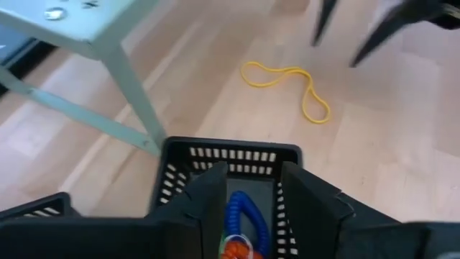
Question: For the blue coil, what's the left/right correction for the gripper in cm?
Answer: left by 0.3 centimetres

Question: Tell me whether the blue coil is above or below the gripper axis in the wrist view, and how far. Report lengths in cm.
Answer: down by 7.1 centimetres

Question: fingertips to the blue coil, forward component along the approach axis only in cm?
Answer: 6.9 centimetres

